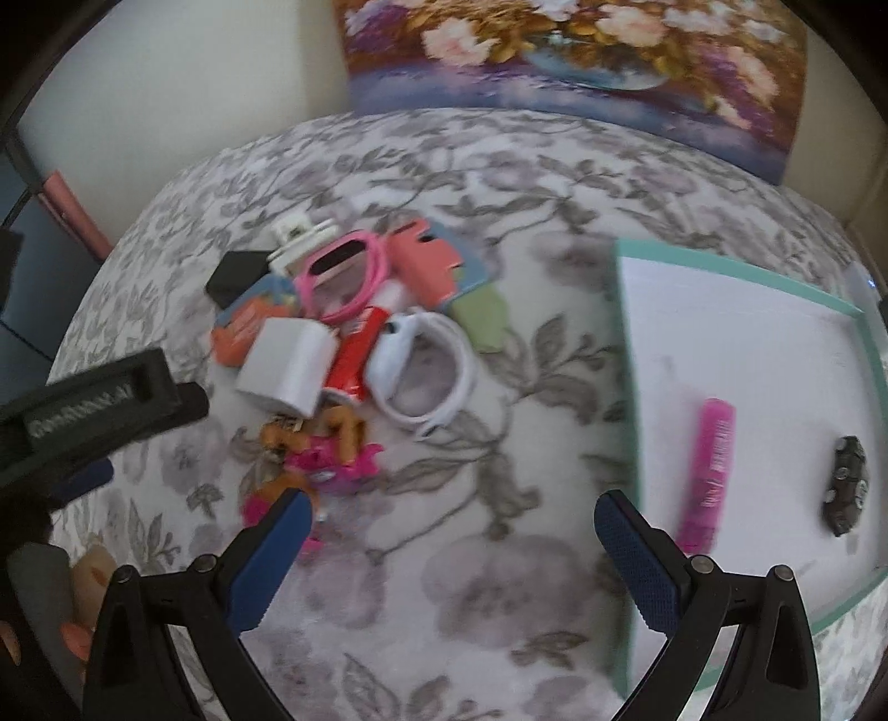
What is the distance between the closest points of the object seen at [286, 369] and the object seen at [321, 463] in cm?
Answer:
0.9
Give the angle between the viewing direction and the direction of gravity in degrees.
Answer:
29
